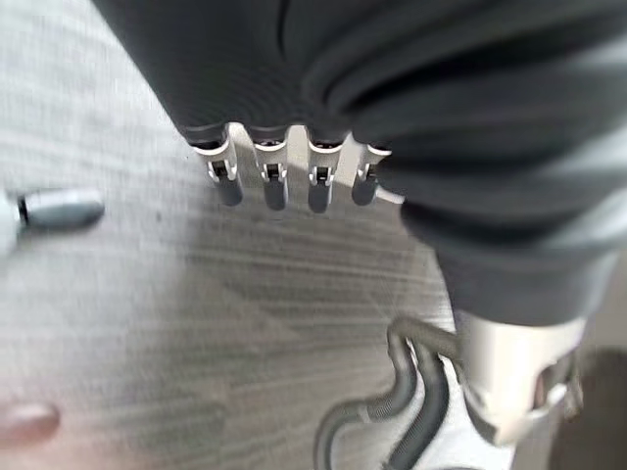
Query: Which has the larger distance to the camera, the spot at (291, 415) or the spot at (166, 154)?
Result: spot at (291, 415)
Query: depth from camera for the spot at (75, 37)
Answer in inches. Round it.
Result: 19
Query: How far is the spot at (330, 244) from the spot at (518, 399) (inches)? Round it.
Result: 27
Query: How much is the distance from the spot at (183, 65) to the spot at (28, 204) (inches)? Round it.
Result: 24
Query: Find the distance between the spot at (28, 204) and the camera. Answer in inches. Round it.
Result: 19
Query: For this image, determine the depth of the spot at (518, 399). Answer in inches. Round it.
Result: 4
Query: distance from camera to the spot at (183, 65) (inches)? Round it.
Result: 3
